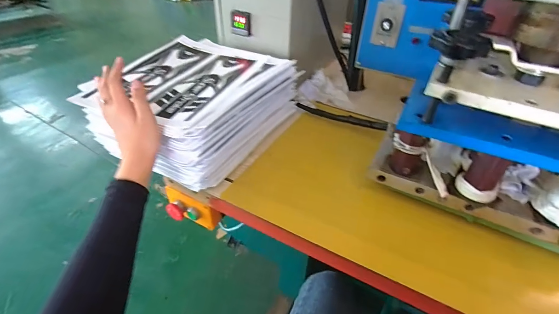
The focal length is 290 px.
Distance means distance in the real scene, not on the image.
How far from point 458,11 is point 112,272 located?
536 millimetres

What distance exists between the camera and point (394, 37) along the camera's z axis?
2.096 feet

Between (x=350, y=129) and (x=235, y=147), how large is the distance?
0.261 m

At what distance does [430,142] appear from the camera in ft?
1.694

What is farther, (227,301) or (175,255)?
(175,255)

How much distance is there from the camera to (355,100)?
2.542ft

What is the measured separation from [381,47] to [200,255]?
3.671ft

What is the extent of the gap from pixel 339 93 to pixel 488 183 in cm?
43.7

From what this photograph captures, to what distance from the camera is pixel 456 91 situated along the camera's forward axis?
0.350m

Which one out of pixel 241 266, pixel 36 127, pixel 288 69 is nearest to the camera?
pixel 288 69

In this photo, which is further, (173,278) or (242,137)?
(173,278)

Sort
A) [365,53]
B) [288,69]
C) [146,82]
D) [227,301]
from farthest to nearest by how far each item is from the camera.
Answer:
[227,301], [365,53], [288,69], [146,82]

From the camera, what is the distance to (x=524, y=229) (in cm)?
39.9

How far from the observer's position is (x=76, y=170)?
1646mm

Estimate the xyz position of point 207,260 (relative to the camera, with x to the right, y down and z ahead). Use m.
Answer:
(-0.321, 0.461, 1.299)

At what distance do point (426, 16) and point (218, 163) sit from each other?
509 mm

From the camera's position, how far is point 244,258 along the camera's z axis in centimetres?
129.3

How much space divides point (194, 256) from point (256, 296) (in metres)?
0.349

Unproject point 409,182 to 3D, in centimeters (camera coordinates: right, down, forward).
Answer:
(20.4, 4.1, 45.6)

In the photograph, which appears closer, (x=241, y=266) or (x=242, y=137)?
(x=242, y=137)

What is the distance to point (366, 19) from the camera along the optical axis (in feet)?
2.132

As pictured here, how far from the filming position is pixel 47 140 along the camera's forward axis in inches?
79.41

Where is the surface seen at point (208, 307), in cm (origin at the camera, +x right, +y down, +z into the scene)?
(-27.1, 58.0, 111.7)
